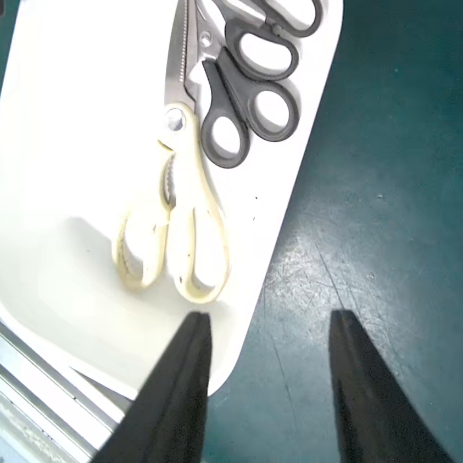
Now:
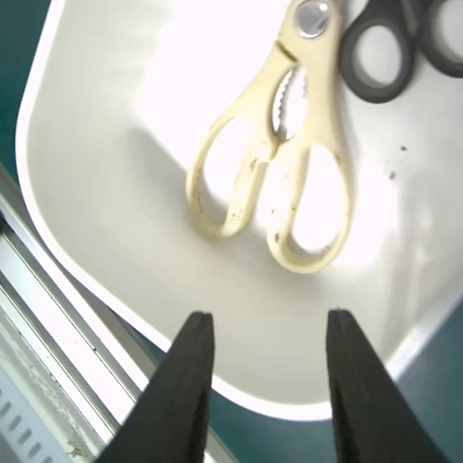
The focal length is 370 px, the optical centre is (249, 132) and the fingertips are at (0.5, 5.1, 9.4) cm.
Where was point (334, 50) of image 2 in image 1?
[195, 138]
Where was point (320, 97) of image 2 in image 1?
[192, 171]
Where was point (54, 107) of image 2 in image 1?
[3, 212]
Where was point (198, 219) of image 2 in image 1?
[125, 278]
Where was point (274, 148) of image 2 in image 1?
[168, 213]
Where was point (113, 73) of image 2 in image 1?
[43, 180]
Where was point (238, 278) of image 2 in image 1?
[159, 318]
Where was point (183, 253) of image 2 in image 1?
[118, 307]
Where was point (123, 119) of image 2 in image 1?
[59, 211]
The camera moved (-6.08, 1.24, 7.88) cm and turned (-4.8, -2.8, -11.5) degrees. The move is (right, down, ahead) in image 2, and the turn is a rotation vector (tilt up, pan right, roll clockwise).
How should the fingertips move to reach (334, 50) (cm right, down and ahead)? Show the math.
Match in image 1: (195, 138)
Lens distortion: small
Corrected for the turn = (195, 138) rotated by (4.8, 2.8, 11.5) degrees = (216, 98)
Shift in x = 216 − 334 = -118 px
Pixels from centre = 216 − 249 = -33 px
Depth = (focal length × move right − pixels from centre × move ahead) ÷ shift = (370 × (-6.08) − (-33) × 7.88) ÷ (-118) = (-2249.6 − (-260.04)) ÷ (-118) = -1989.56 ÷ (-118) = 16.9 cm
Right of the camera ≈ 3.9 cm
Down from the camera ≈ -3.5 cm
Offset = (right, down, depth) − fingertips = (3.9, -3.5, 16.9) − (0.5, 5.1, 9.4) = (3.4, -8.6, 7.5) cm
Between the fingers? no
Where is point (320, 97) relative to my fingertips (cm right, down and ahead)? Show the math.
Match in image 1: (192, 171)
Lens distortion: small
Corrected for the turn = (192, 171) rotated by (4.8, 2.8, 11.5) degrees = (207, 130)
Shift in x = 207 − 320 = -113 px
Pixels from centre = 207 − 249 = -42 px
Depth = (focal length × move right − pixels from centre × move ahead) ÷ shift = (370 × (-6.08) − (-42) × 7.88) ÷ (-113) = (-2249.6 − (-330.96)) ÷ (-113) = -1918.64 ÷ (-113) = 17.0 cm
Right of the camera = (x − centre x) × depth ÷ focal length = (320 − 249) × 17.0 ÷ 370 = 3.3 cm
Down from the camera = (y − centre y) × depth ÷ focal length = (97 − 132) × 17.0 ÷ 370 = -1.6 cm
Offset = (right, down, depth) − fingertips = (3.3, -1.6, 17.0) − (0.5, 5.1, 9.4) = (2.8, -6.7, 7.6) cm
Between the fingers? no
